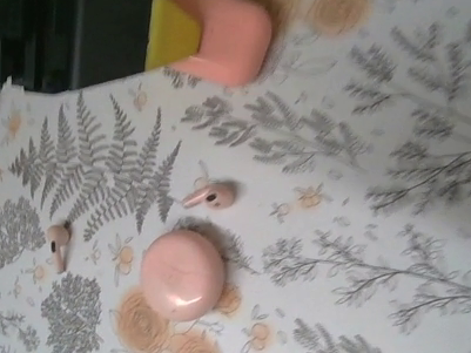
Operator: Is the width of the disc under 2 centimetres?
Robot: no
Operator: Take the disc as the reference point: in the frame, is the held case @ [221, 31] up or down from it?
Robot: up
